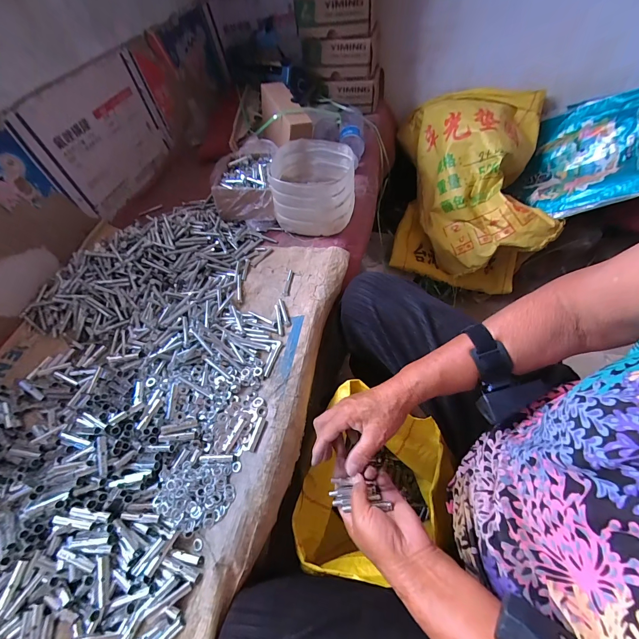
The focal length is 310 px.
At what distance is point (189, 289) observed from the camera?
0.57 metres

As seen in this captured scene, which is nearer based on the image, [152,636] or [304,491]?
[152,636]

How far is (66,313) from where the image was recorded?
54.9 cm

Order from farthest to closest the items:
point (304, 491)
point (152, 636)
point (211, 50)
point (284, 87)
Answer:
point (211, 50), point (284, 87), point (304, 491), point (152, 636)

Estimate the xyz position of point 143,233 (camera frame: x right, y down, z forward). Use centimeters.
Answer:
(-33.6, -16.4, 59.4)

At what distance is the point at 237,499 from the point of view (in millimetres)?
365

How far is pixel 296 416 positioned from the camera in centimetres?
42.9

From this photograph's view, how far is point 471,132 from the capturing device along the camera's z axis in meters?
0.78

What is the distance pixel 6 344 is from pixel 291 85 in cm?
83.7

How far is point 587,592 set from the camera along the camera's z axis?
0.757 ft

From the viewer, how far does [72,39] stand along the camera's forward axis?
0.58 m

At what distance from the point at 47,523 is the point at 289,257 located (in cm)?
49.1

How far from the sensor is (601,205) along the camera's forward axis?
2.394ft

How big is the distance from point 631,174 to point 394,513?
0.89m

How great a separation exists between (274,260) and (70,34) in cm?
55.9

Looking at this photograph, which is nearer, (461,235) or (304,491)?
(304,491)

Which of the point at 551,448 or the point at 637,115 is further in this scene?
the point at 637,115

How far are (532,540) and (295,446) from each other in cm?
26.4

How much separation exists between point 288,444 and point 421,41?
960 mm

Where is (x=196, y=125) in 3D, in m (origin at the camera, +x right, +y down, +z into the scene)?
(-0.339, -0.536, 0.863)

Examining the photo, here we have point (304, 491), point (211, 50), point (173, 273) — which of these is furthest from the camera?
point (211, 50)

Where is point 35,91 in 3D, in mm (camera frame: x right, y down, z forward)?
(-495, -397, 542)

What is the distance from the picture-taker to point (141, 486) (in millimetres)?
367
